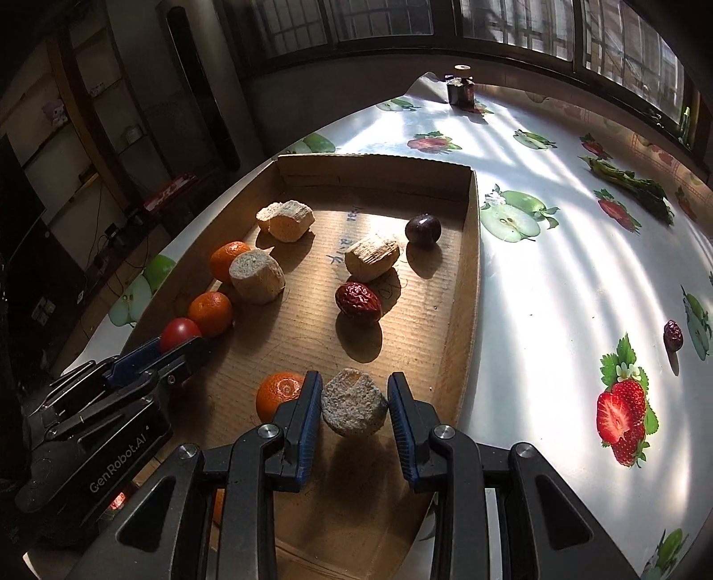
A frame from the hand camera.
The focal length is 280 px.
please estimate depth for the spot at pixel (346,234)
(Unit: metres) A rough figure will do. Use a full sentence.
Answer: The distance between the lens and the spot at pixel (346,234) is 0.21 metres.
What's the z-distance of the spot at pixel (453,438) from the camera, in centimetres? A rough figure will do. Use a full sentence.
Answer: From the lens, the spot at pixel (453,438) is about 7 centimetres away.
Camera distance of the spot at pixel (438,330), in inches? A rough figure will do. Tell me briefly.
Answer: The depth of the spot at pixel (438,330) is 6 inches.
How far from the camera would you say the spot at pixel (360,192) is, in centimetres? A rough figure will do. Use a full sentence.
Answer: The distance between the lens and the spot at pixel (360,192) is 25 centimetres.
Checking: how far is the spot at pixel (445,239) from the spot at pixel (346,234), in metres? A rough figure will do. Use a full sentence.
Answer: Measured in 3D, the distance from the spot at pixel (445,239) to the spot at pixel (346,234) is 0.08 metres.
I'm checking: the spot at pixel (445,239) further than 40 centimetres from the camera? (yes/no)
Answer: no
